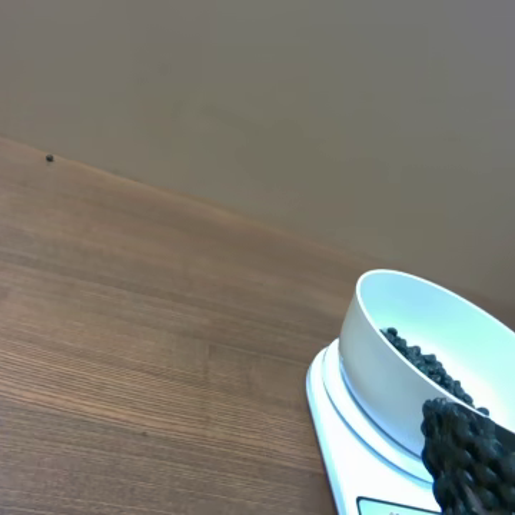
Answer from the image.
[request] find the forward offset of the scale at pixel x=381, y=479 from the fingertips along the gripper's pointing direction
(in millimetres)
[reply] ~134 millimeters
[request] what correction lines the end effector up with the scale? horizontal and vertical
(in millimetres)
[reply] 104 millimeters right and 186 millimeters down
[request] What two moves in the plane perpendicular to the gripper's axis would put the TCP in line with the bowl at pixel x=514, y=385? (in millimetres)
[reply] 232 millimeters right and 176 millimeters down
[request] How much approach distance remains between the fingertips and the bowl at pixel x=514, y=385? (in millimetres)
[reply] ~211 millimeters
